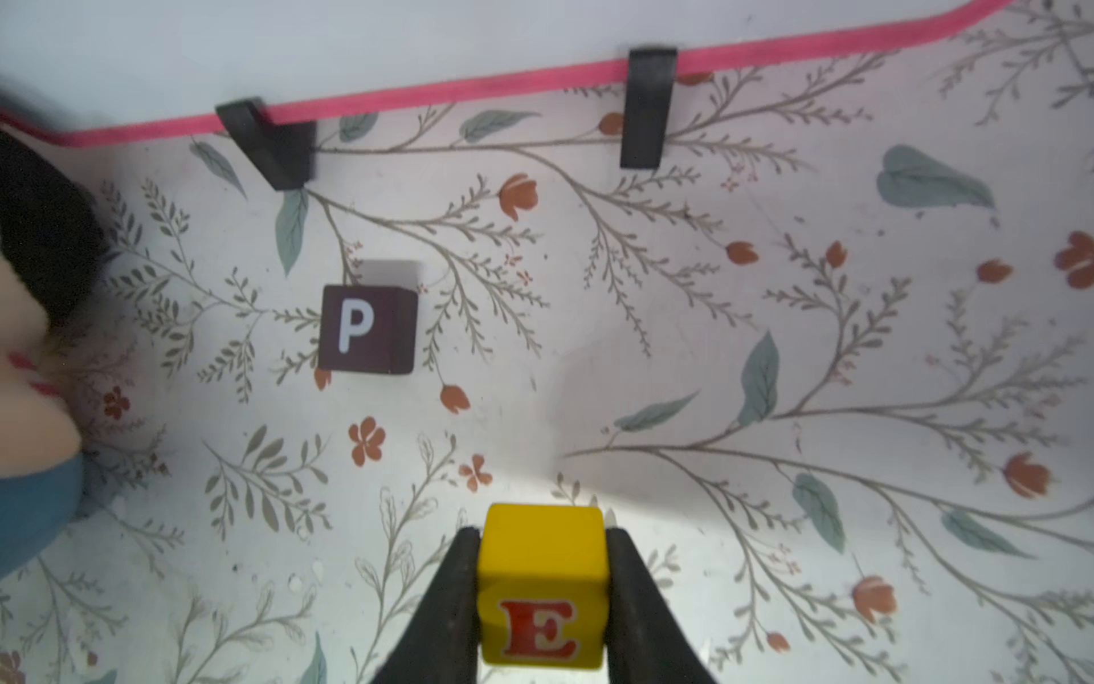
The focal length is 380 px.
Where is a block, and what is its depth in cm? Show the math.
Pixel: (366, 317)
Edges: (320, 326), (415, 332)
Size in the image = √((415 − 320)² + (332 − 326)²) = 95 px
True size ≈ 3.4 cm
Depth = focal length × true size ÷ size in the image = 380 × 3.4 ÷ 95 = 13.6 cm
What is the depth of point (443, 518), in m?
0.142
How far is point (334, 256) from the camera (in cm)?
15.8
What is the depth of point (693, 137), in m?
0.134
